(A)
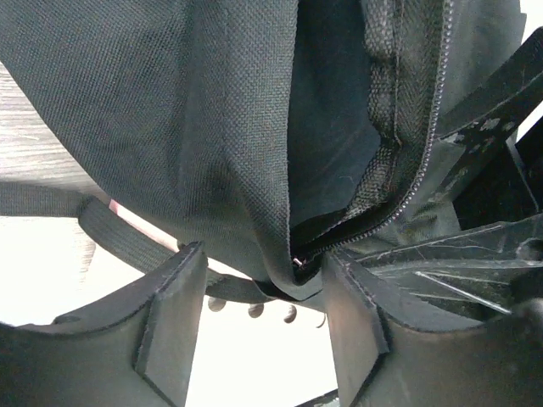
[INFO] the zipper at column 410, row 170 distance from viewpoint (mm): 128
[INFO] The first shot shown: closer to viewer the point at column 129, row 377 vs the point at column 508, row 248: point at column 129, row 377
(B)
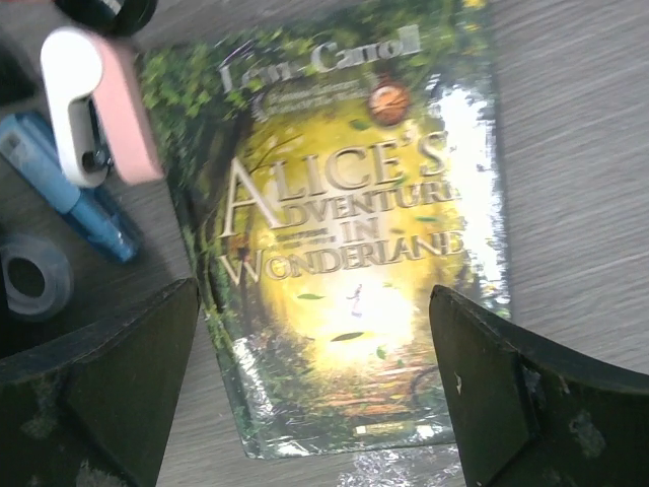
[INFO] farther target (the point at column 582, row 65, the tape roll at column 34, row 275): tape roll at column 34, row 275
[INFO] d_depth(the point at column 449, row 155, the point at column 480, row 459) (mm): 83
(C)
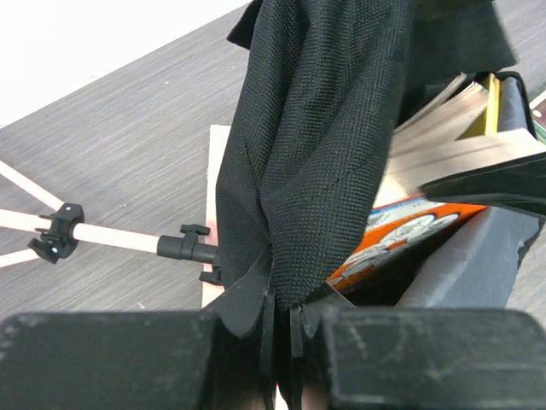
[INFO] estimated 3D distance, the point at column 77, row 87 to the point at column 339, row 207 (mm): 645
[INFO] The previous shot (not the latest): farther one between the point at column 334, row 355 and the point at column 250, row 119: point at column 334, row 355
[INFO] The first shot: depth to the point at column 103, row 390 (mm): 62
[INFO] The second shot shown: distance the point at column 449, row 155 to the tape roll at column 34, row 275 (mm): 221
